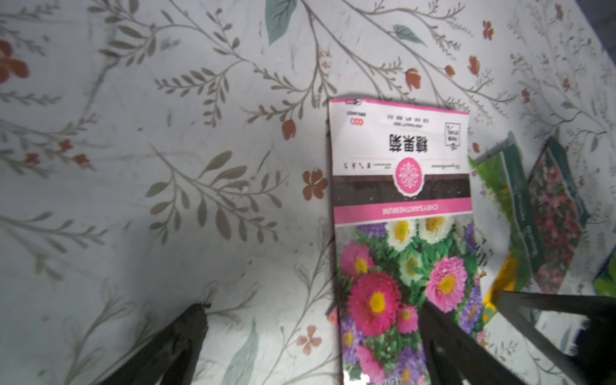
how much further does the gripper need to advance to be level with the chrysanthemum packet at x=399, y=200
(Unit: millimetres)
59 millimetres
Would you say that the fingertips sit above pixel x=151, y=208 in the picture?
no
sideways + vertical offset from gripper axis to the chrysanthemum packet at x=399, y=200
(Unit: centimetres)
right by 5.9 centimetres, up by 2.1 centimetres
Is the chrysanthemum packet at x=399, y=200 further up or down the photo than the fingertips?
up
